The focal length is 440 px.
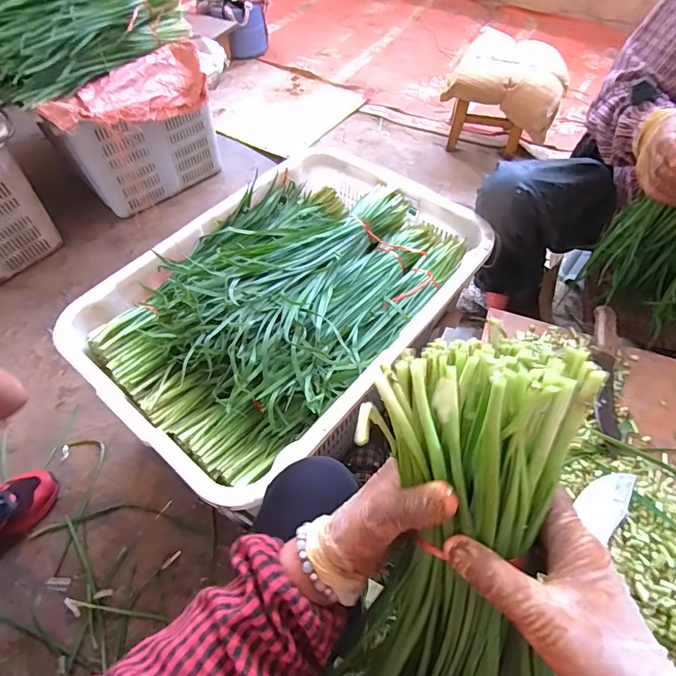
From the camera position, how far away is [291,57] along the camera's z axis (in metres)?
2.027

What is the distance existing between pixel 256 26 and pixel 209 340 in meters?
1.913

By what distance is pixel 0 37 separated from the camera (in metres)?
1.074

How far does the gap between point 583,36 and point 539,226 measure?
194.0cm

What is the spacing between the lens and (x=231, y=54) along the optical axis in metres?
1.974

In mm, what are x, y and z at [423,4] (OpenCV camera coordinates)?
(430, -1671, 2182)

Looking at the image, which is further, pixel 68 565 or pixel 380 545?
pixel 68 565

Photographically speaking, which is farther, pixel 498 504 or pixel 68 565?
pixel 68 565

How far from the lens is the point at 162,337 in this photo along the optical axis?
68.9 centimetres

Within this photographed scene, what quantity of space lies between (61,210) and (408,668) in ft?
4.910

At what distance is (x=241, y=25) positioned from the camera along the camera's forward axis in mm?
1895

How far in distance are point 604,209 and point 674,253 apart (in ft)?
0.672

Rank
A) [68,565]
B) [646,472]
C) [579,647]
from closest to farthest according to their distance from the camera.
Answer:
1. [579,647]
2. [646,472]
3. [68,565]

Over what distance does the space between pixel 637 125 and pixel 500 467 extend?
0.671 meters

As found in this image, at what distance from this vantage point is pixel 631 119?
66.6cm

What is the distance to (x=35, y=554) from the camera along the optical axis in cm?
82.1

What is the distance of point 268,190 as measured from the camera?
90.3 centimetres

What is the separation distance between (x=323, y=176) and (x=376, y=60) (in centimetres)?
129.9

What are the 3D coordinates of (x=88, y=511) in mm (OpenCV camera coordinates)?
(-496, 343, 865)

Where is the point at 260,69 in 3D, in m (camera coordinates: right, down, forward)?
(-0.346, -1.205, 1.959)

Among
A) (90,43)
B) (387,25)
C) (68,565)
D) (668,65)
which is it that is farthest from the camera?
(387,25)

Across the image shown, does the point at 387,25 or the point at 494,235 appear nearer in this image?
the point at 494,235

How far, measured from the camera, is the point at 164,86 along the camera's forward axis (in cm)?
116.2
